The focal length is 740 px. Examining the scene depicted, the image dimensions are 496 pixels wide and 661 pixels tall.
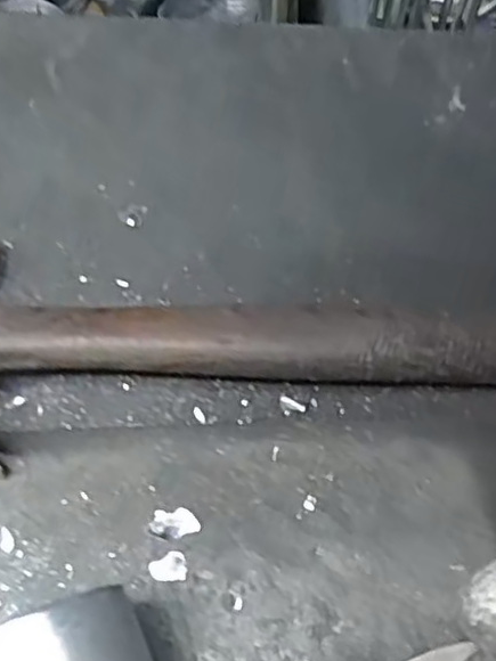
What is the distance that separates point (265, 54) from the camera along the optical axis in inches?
17.16

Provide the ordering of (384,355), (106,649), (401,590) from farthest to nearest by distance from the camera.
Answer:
1. (384,355)
2. (401,590)
3. (106,649)

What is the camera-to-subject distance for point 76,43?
0.434m

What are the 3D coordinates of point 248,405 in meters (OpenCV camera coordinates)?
(0.000, 0.035, 0.340)

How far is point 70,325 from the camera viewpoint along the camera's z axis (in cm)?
31.4

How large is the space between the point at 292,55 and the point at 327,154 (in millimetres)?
70

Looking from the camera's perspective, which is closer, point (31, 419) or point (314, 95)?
point (31, 419)

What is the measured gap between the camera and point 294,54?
1.424ft

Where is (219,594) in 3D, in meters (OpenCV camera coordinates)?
(-0.011, 0.101, 0.269)

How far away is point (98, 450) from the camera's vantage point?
298 millimetres

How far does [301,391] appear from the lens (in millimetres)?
341

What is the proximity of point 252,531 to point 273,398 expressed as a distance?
0.249 feet

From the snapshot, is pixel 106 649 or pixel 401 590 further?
pixel 401 590

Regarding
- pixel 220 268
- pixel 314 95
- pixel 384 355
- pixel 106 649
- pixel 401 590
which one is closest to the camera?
pixel 106 649

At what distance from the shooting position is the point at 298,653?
0.850ft

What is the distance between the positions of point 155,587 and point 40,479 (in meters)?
0.065

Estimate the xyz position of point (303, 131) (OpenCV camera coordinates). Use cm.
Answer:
(2.9, -10.2, 40.6)

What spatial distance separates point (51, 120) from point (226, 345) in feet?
0.606

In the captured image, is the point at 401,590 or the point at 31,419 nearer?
the point at 401,590

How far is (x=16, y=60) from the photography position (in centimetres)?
43.4

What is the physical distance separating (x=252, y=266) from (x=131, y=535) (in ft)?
0.496

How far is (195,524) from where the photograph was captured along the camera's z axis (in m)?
0.282

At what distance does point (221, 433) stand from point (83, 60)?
242 mm
